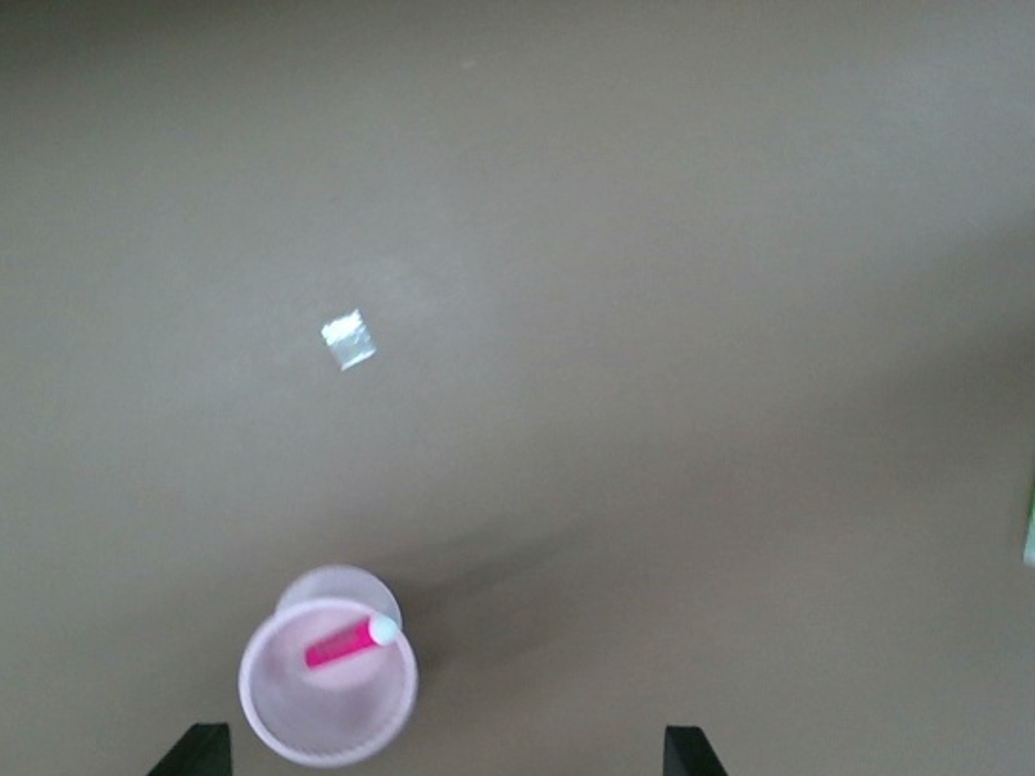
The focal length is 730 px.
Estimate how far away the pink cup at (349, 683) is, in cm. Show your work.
Physical size: about 9.6 cm
Endpoints: (267, 620), (403, 724)
Size in pixels = sqrt((403 - 267)^2 + (724 - 620)^2) = 171 px
Depth = focal length * physical size / size in pixels = 730 * 9.6 / 171 = 41.0 cm
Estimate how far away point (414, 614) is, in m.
0.489
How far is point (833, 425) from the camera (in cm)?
52.7
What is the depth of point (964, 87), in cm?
51.5
